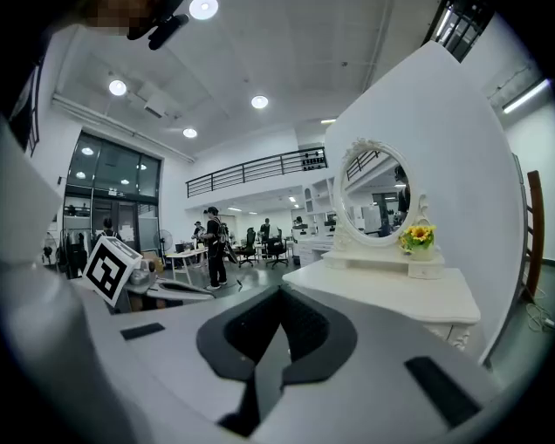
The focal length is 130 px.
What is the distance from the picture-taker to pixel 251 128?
4.707 metres

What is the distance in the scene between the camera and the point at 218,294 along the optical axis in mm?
2102

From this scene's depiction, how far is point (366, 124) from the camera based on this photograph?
121.6 centimetres

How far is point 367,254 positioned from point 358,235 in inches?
5.77

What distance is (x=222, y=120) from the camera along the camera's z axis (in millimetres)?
4338

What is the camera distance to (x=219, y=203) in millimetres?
5260

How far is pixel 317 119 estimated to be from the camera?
4.326m

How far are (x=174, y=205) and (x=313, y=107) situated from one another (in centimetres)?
686.2

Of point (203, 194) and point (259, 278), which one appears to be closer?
point (259, 278)

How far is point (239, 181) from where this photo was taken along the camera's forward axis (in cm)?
488.4

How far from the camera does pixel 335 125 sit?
7.955ft

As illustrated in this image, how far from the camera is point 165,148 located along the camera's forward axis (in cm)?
417.8

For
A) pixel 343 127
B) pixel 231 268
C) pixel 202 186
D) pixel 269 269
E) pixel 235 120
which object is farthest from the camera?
pixel 202 186

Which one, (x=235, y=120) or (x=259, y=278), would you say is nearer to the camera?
(x=259, y=278)

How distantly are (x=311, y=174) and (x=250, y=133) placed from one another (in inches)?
123.40

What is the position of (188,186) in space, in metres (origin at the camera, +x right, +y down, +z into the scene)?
(-4.220, -1.684, 5.451)

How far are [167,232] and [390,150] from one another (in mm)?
6098

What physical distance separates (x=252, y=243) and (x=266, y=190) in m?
1.920

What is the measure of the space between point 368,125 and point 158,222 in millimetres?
6497

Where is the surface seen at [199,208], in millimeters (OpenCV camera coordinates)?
(-3526, -629, 5460)

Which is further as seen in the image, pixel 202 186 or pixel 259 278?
pixel 202 186

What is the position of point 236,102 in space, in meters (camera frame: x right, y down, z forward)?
(-1.516, -4.410, 3.779)

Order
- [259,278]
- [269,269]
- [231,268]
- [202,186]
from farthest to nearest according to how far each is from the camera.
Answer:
[202,186], [231,268], [269,269], [259,278]
